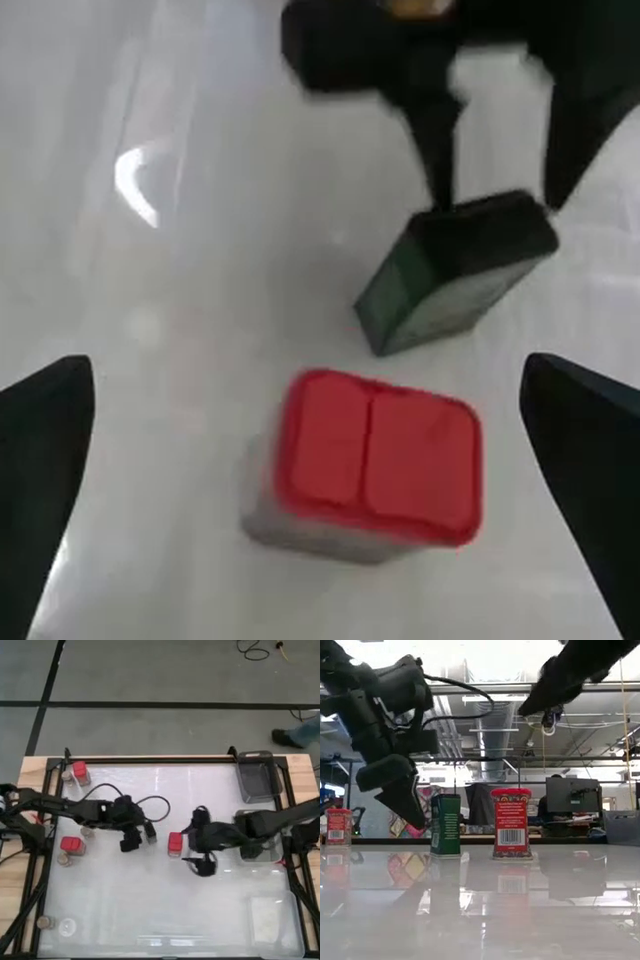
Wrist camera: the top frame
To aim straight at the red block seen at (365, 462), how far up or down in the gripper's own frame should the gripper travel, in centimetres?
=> 6.6 cm down
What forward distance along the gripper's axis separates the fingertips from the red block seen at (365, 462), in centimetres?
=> 7.0 cm
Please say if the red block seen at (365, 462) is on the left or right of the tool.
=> right
